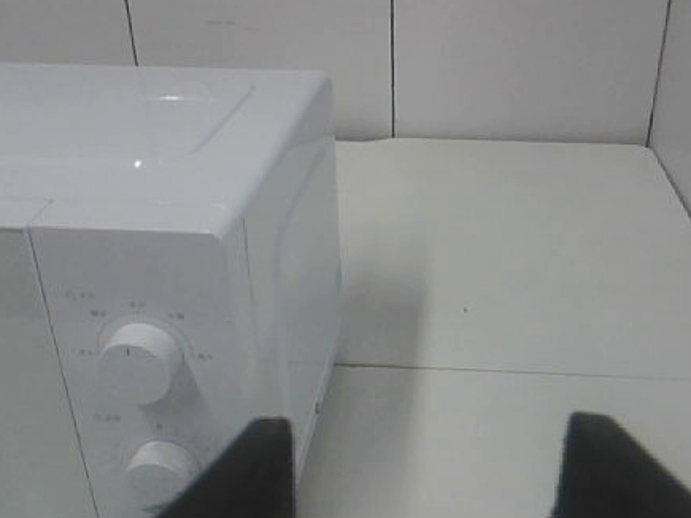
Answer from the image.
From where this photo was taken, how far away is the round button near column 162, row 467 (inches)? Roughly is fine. The round button near column 162, row 467 sits about 16 in away.
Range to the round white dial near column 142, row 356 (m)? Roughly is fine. Around 0.38 m.
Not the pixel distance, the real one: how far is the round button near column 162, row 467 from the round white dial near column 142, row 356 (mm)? About 71 mm apart.
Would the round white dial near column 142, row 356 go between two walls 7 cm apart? Yes.
